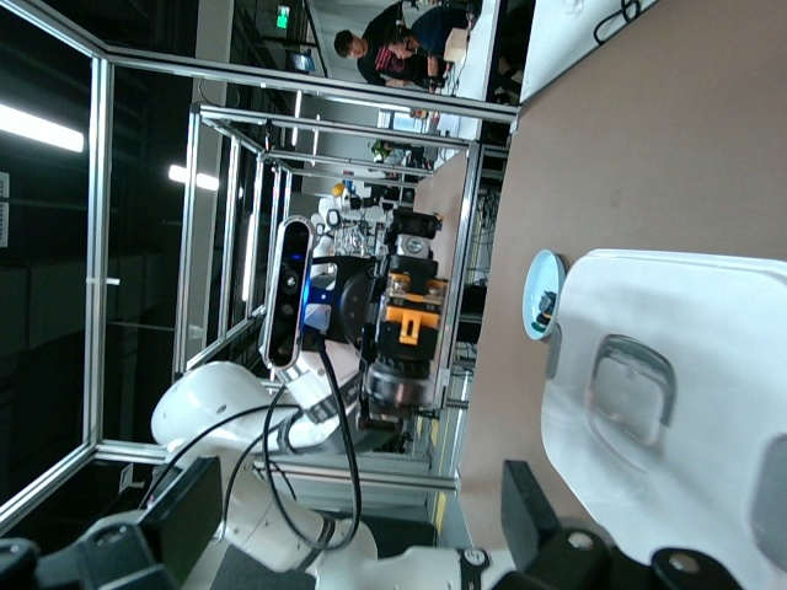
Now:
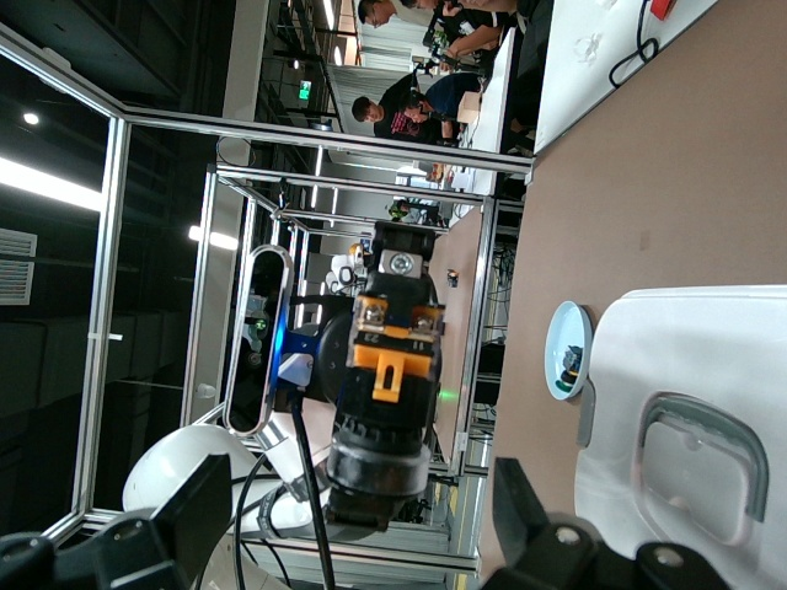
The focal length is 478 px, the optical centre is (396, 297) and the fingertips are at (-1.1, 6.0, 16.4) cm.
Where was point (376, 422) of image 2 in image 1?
[401, 357]
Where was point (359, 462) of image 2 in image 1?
[389, 383]
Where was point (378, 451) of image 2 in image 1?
[401, 376]
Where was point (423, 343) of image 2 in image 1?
[433, 305]
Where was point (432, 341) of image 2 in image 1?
[439, 303]
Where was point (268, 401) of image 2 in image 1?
[298, 343]
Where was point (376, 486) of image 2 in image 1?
[400, 399]
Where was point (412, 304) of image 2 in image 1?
[426, 278]
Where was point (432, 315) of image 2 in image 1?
[439, 286]
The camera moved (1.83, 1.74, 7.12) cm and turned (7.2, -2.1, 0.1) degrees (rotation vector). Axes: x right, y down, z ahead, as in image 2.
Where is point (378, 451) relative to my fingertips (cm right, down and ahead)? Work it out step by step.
Match in image 1: (401, 376)
Lens distortion: small
With the camera's turn undone = (401, 376) rotated by (-7.2, 2.1, -0.1) degrees = (419, 439)
Shift in x = 419 - 378 = 41 px
Pixels from centre = 419 - 396 = 23 px
Depth = (focal length · move right - pixels from centre · move ahead) / shift = (478 · 1.83 - 23 · 7.12) / 41 = (874.74 - 163.76) / 41 = 710.98 / 41 = 17.3 cm
Right of the camera = (x - centre x) · depth / focal length = (378 - 396) · 17.3 / 478 = -0.7 cm
Down from the camera = (y - centre y) · depth / focal length = (451 - 297) · 17.3 / 478 = 5.6 cm
From the fingertips = (right, down, depth) - fingertips = (-0.7, 5.6, 17.3) - (-1.1, 6.0, 16.4) = (0.4, -0.4, 0.9) cm
Between the fingers? maybe
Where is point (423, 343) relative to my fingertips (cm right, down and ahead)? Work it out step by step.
Match in image 1: (433, 305)
Lens distortion: small
With the camera's turn undone = (433, 305) rotated by (-7.2, 2.1, -0.1) degrees = (451, 366)
Shift in x = 451 - 423 = 28 px
Pixels from centre = 451 - 396 = 55 px
Depth = (focal length · move right - pixels from centre · move ahead) / shift = (478 · 1.83 - 55 · 7.12) / 28 = (874.74 - 391.6) / 28 = 483.14 / 28 = 17.3 cm
Right of the camera = (x - centre x) · depth / focal length = (423 - 396) · 17.3 / 478 = 1.0 cm
Down from the camera = (y - centre y) · depth / focal length = (343 - 297) · 17.3 / 478 = 1.7 cm
From the fingertips = (right, down, depth) - fingertips = (1.0, 1.7, 17.3) - (-1.1, 6.0, 16.4) = (2.1, -4.3, 0.9) cm
Between the fingers? no
